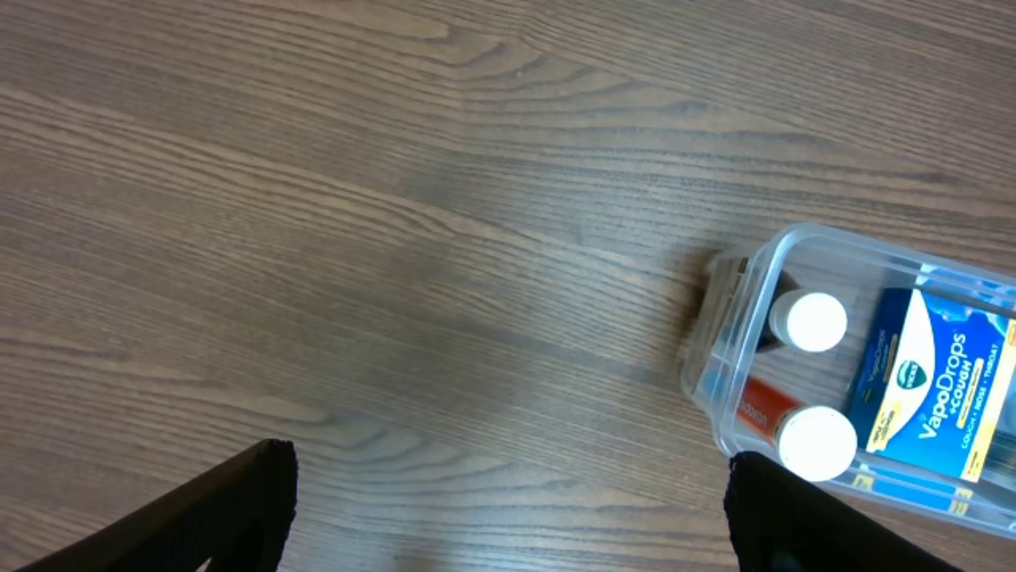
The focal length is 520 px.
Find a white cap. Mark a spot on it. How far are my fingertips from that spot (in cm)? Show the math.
Where the fingertips would meet: at (505, 470), depth ≈ 9.5 cm
White cap: at (816, 436), depth ≈ 23.1 cm
Forward = object depth - fingertip depth = 23.1 - 9.5 = 13.6 cm
Right of the fingertips ≈ 13.9 cm
Down from the fingertips ≈ 3.3 cm
Distance = √(forward² + right² + down²) = √(13.6² + 13.9² + 3.3²) = 19.7 cm
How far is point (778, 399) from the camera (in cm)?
25.4
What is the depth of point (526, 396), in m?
0.369
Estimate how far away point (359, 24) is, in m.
0.351
